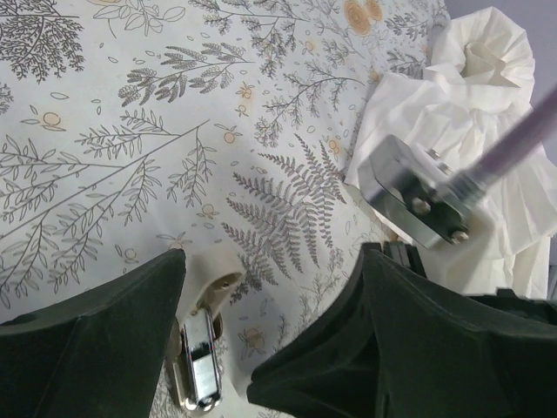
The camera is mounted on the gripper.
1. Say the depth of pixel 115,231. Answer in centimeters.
18.9
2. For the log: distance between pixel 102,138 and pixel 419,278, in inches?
7.1
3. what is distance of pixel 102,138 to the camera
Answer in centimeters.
19.2
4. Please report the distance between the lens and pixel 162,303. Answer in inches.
4.8
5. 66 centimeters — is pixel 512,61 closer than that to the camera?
yes
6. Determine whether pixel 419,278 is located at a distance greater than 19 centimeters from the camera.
no
